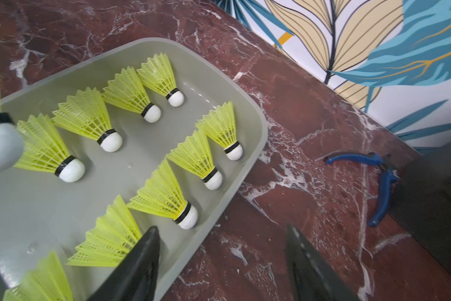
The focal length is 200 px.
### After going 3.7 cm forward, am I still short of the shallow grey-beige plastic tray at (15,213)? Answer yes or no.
Yes.

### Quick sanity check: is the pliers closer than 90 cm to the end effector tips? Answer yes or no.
Yes.

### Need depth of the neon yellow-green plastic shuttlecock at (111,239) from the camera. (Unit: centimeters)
18.9

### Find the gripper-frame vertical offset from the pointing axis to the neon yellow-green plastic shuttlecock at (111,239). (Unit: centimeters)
8.9 down

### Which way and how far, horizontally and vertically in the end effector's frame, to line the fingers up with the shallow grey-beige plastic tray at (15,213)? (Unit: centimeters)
23.0 left / 9.5 down

